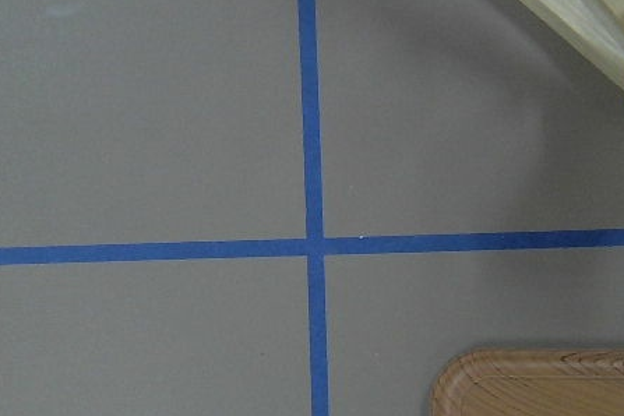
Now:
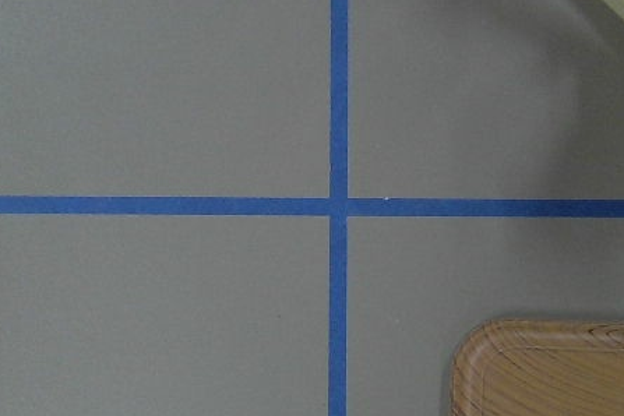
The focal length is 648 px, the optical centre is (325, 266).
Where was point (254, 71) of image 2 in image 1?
[229, 119]
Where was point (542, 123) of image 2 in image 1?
[509, 159]
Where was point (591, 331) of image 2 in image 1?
[563, 359]
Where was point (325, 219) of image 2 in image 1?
[303, 259]
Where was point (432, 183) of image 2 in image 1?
[404, 220]
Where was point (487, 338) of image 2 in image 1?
[463, 369]
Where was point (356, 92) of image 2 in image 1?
[328, 136]
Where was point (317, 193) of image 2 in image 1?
[294, 234]
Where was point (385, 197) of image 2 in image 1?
[360, 235]
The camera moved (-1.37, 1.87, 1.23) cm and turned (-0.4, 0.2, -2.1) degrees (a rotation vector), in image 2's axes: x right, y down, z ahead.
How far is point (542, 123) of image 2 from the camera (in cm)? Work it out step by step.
Match in image 1: (509, 159)
Lens distortion: small
Without the rotation = (509, 159) rotated by (0.4, -0.2, 2.1) degrees = (511, 161)
Parallax in y = 161 - 123 = 38 px
Pixels from centre = 161 - 266 = -105 px
Depth = (focal length × move down - pixels from centre × move ahead) / parallax = (648 × 1.87 - (-105) × 1.23) / 38 = (1211.76 - (-129.15)) / 38 = 1340.91 / 38 = 35.3 cm
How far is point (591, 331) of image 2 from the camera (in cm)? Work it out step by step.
Match in image 1: (563, 359)
Lens distortion: small
Without the rotation = (563, 359) rotated by (0.4, -0.2, 2.1) degrees = (557, 363)
Parallax in x = 557 - 591 = -34 px
Pixels from centre = 557 - 325 = 232 px
Depth = (focal length × move right - pixels from centre × move ahead) / parallax = (648 × (-1.37) - 232 × 1.23) / (-34) = (-887.76 - 285.36) / (-34) = -1173.12 / (-34) = 34.5 cm
